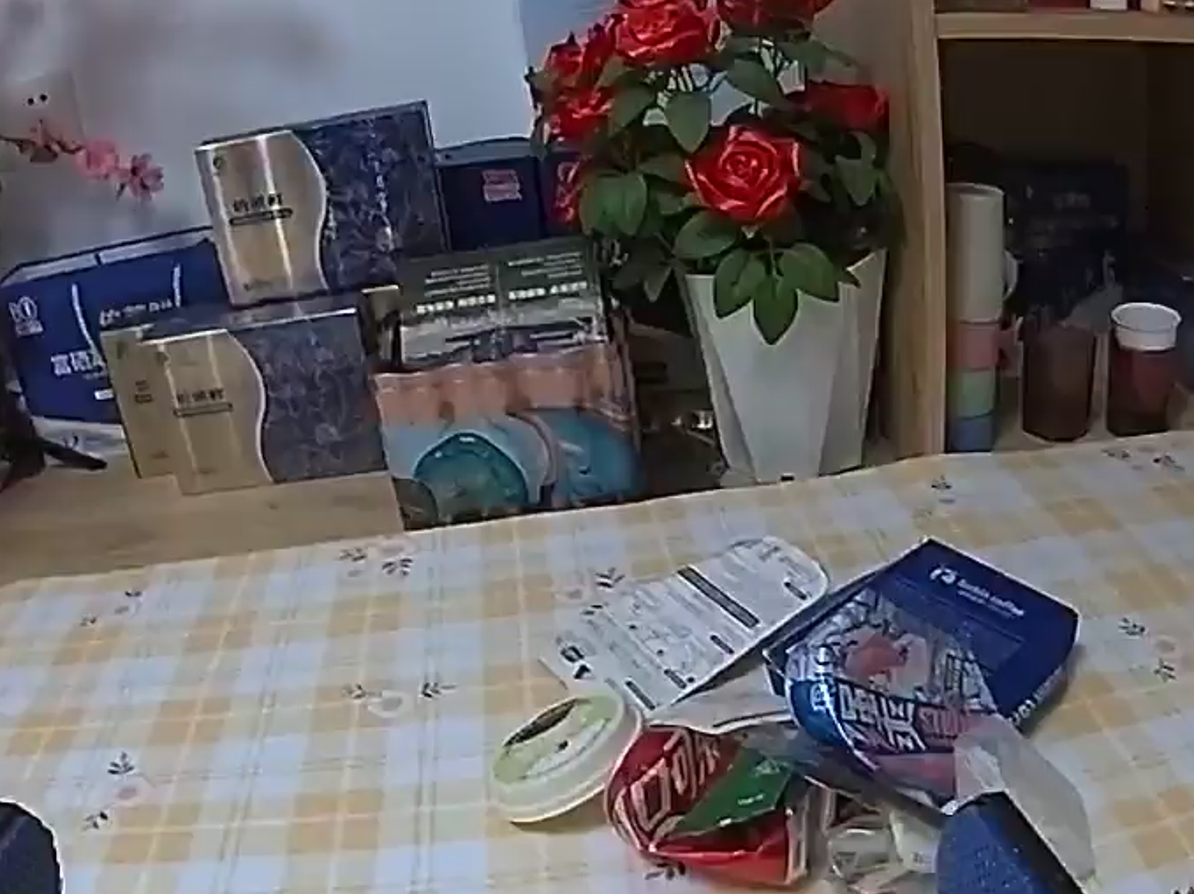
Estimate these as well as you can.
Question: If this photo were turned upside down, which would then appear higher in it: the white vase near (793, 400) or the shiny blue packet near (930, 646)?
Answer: the shiny blue packet

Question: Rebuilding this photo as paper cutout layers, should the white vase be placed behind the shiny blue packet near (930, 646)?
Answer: yes

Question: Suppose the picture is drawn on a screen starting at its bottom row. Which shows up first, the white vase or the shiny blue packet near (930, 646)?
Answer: the shiny blue packet

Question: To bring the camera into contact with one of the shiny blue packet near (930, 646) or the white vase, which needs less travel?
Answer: the shiny blue packet

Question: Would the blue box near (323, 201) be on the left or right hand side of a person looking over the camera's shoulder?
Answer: left

